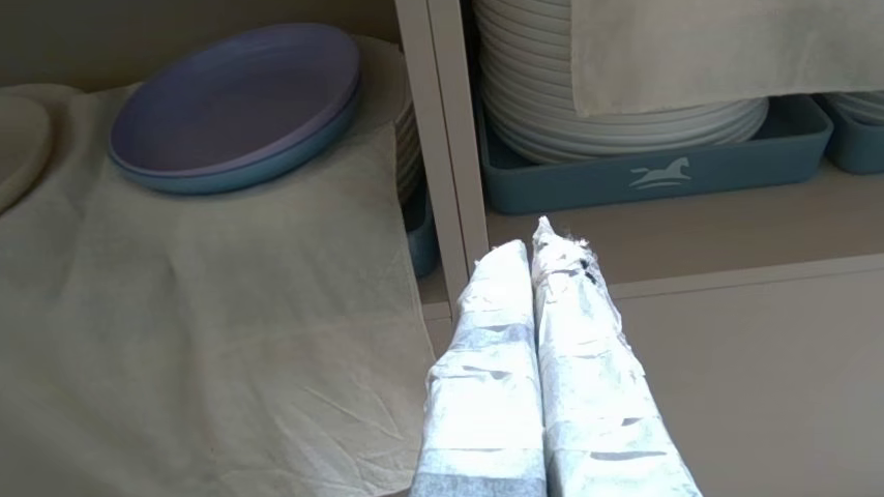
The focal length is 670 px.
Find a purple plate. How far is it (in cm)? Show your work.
Pixel: (254, 92)
Opposite edges: (110, 144), (359, 61)
Span in pixels = sqrt((359 - 110)^2 + (144 - 61)^2) = 262 px
True span ≈ 19.0 cm
Distance = focal length * true span / span in pixels = 670 * 19.0 / 262 = 48.6 cm
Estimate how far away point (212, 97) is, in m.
0.533
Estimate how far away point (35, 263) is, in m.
0.452
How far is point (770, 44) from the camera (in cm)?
43.3
